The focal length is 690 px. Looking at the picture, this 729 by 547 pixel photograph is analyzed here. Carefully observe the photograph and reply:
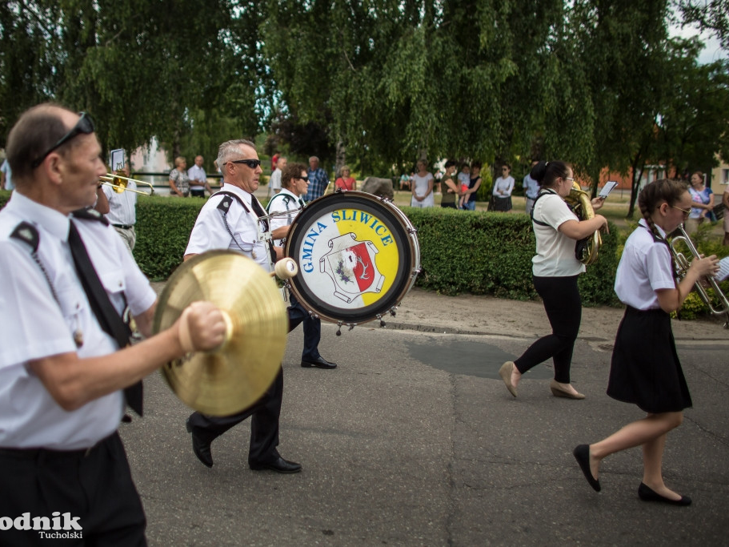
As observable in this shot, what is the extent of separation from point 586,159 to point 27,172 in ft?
49.1

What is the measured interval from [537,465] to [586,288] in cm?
514

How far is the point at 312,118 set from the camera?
52.0ft

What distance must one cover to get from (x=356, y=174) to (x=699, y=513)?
1004 inches

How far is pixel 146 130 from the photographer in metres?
17.3

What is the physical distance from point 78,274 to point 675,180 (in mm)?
3260

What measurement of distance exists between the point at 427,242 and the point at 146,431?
18.5ft

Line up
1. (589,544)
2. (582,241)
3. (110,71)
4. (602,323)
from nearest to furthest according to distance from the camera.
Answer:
(589,544) < (582,241) < (602,323) < (110,71)

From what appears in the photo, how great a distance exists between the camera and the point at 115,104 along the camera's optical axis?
1624 centimetres

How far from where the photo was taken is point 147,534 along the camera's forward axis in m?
3.32

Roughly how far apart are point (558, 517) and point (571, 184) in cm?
262

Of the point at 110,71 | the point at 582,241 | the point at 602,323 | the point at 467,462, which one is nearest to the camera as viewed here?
the point at 467,462

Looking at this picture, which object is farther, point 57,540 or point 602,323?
point 602,323

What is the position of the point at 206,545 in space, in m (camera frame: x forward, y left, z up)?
(3.24, 0.74, -1.28)

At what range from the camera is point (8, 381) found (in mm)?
1678

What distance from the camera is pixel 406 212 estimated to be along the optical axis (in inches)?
369

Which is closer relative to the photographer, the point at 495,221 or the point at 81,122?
the point at 81,122

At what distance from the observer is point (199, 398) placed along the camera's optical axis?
69.0 inches

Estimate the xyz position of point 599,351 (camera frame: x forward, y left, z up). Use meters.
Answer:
(7.19, -2.42, -0.80)

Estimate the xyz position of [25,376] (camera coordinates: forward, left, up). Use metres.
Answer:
(1.66, 0.82, -0.25)

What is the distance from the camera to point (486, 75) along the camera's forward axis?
13.3 meters

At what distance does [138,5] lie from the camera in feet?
52.7
